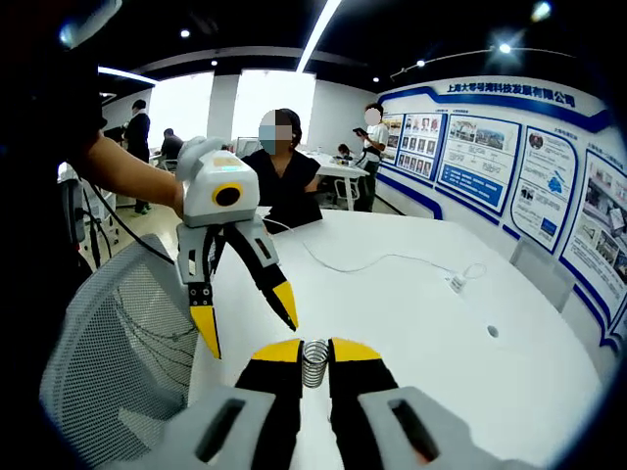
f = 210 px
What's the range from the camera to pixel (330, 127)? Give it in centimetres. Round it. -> 409
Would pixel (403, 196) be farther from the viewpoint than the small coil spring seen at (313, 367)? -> yes
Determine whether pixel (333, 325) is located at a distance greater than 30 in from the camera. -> no
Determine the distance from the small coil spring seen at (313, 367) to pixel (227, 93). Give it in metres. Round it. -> 4.97
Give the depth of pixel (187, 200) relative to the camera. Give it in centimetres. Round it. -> 15
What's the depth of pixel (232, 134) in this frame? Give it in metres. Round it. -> 3.77
